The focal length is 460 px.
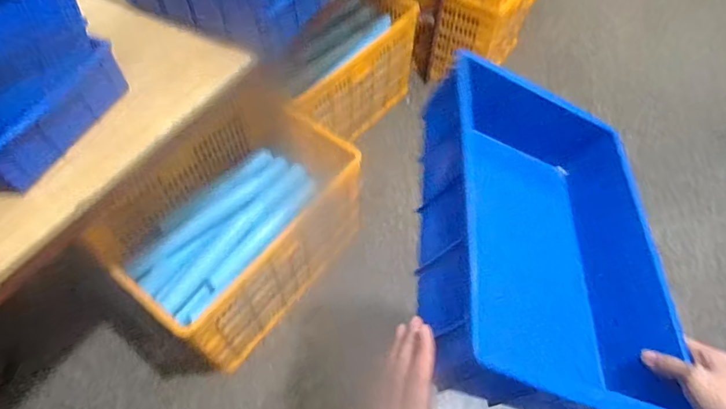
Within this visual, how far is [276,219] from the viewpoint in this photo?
1.433 m

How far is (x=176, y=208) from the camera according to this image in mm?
1334

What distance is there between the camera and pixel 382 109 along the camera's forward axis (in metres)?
1.775

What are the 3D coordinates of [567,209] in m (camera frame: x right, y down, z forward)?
(0.300, 0.007, 0.668)

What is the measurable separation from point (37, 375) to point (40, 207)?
0.881 m

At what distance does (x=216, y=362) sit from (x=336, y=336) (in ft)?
1.161

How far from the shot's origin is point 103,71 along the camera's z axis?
2.520 ft

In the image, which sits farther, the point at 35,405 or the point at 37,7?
the point at 35,405

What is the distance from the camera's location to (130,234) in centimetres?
121.2

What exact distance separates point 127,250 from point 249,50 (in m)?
0.646

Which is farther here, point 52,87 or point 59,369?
point 59,369

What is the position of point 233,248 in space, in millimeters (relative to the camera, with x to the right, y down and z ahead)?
(-381, 130, 1336)

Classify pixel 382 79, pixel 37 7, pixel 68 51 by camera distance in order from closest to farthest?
pixel 37 7 < pixel 68 51 < pixel 382 79

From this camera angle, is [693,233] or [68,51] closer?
[68,51]

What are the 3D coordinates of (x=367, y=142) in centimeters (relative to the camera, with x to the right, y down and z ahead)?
(1.9, -24.3, 179.5)

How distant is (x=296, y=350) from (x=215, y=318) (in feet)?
0.998

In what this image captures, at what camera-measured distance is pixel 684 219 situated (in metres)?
1.536

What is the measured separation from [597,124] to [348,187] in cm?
83.6

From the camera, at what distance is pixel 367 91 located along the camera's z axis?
1.627 metres

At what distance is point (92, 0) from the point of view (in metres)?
0.965

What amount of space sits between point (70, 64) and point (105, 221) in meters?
0.535

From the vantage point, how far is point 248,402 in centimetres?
125.2

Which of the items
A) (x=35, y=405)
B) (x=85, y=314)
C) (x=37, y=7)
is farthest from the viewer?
(x=85, y=314)
